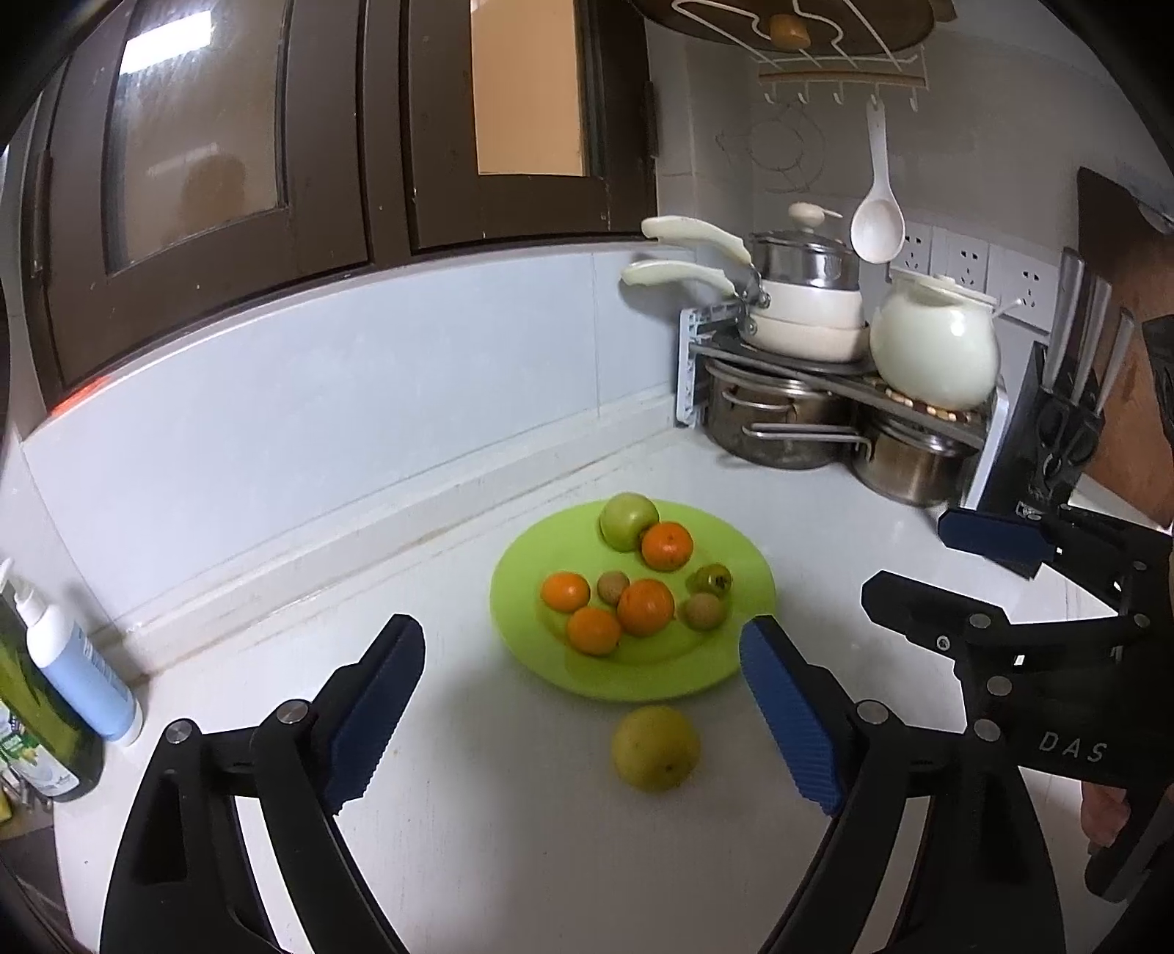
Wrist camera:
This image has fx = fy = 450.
1. Give the position of the white jar in the camera frame (x right, y forward, z up), in centimeters.
[33.4, 31.8, 13.8]
2. Hey, could you tell me where the green apple sits relative to the gripper camera? Give me x, y, z in centimeters, with the axes defined as x right, y forward, z up.
[3.8, 37.6, -1.8]
